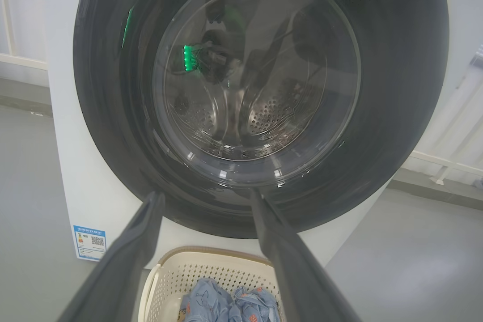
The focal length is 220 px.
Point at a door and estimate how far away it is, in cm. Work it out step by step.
Position in the image: (106, 111)
Opposite edges: (84, 119), (429, 119)
Apparent span = 429 - 84 = 345 px
Actual span ≈ 46.1 cm
Depth = focal length * actual span / apparent span = 220 * 46.1 / 345 = 29.4 cm
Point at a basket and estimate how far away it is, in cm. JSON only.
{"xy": [168, 277], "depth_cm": 46.1}
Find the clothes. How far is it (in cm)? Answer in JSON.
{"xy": [222, 307], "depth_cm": 43.7}
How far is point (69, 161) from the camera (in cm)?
37.2
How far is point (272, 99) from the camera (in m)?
0.354
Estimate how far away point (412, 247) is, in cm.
81.3
